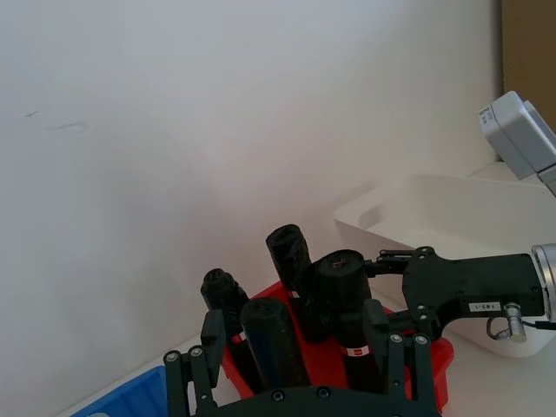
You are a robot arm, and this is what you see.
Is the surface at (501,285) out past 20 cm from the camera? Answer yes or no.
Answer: Yes
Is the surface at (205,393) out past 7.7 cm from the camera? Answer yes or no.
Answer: Yes
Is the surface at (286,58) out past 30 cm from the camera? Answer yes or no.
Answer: Yes
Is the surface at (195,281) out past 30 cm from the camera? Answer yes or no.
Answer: Yes
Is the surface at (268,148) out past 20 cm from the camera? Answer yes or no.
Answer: Yes
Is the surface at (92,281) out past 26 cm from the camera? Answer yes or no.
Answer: Yes
